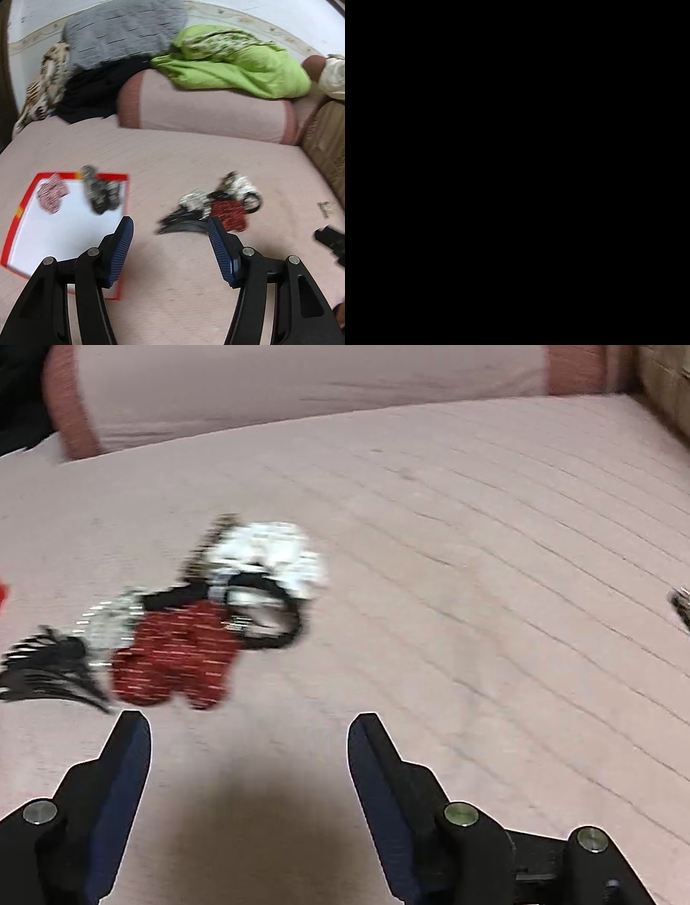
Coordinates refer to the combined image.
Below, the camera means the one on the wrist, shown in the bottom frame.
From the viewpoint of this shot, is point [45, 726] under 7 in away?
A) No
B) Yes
A
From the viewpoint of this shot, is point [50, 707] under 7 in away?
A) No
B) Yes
A
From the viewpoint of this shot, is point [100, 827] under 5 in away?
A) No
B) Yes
B
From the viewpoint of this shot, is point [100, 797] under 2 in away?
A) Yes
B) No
B
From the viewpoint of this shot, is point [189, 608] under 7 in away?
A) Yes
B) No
B
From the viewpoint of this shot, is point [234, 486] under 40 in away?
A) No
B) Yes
B
